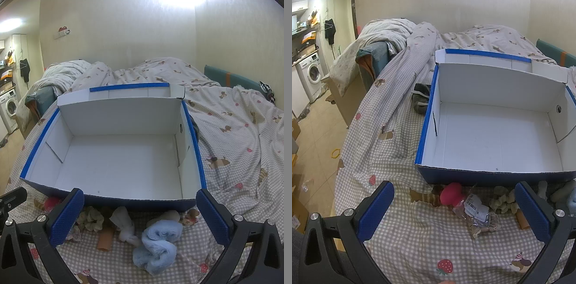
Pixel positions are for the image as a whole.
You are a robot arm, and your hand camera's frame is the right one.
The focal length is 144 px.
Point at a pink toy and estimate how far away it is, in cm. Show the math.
Position in the image: (450, 194)
Edge pixels: (444, 186), (459, 203)
Apparent size = sqrt((459 - 444)^2 + (203 - 186)^2) = 23 px
Actual size: about 3.6 cm
Depth = focal length * actual size / apparent size = 144 * 3.6 / 23 = 22.5 cm
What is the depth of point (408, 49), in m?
0.56
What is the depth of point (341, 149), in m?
0.91
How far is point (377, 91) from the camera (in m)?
0.40
